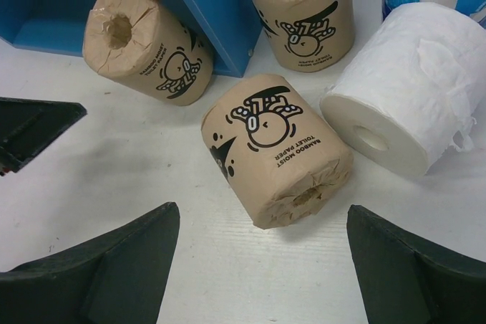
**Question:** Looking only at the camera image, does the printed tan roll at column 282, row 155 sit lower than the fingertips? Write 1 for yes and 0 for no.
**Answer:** 0

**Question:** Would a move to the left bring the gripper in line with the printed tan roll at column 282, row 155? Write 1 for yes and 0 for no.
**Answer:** 0

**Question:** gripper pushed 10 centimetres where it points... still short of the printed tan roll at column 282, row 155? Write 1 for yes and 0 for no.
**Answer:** 0

